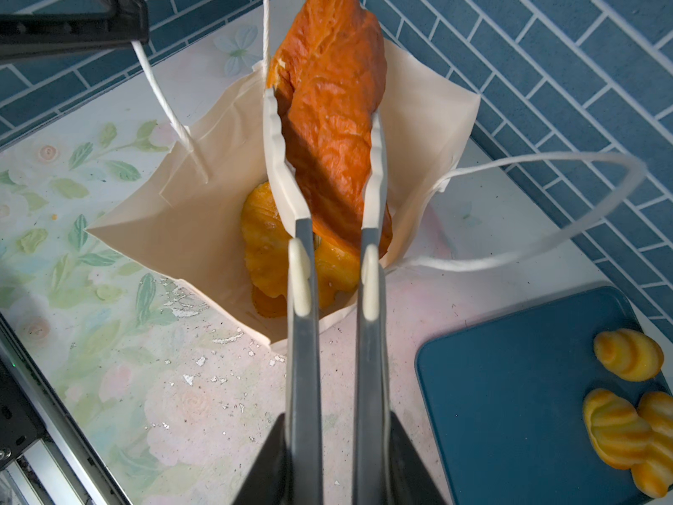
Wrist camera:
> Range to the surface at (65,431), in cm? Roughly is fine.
roughly 33 cm
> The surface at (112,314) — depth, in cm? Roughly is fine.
roughly 37 cm
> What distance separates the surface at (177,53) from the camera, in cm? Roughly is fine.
roughly 50 cm
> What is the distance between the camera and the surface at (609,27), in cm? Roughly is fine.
roughly 35 cm
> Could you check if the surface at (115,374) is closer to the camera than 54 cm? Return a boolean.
true
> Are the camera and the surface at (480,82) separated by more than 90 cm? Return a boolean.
false
